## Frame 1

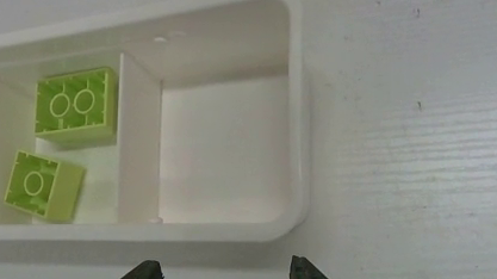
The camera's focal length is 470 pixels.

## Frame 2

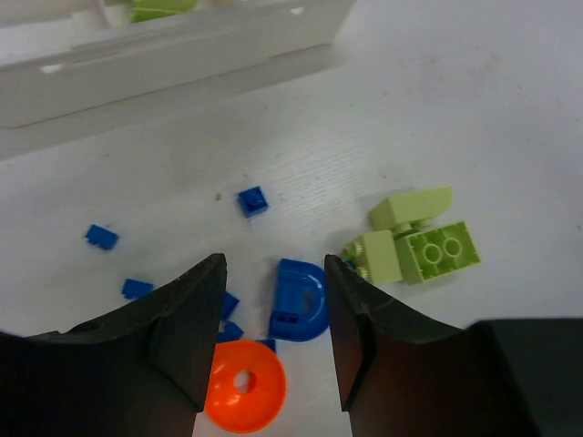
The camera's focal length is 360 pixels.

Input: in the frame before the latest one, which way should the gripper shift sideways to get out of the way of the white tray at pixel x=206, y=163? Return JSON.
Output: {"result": "right"}
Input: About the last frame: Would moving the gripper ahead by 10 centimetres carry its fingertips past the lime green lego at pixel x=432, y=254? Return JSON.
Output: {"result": true}
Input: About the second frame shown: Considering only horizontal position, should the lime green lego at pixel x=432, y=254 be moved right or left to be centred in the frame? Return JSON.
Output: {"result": "left"}
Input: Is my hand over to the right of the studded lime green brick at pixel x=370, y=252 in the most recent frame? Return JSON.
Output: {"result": false}
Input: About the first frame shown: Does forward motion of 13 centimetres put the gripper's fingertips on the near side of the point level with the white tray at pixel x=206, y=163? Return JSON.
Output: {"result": false}
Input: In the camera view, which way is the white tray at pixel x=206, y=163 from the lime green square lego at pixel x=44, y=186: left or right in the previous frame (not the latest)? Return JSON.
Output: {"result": "right"}
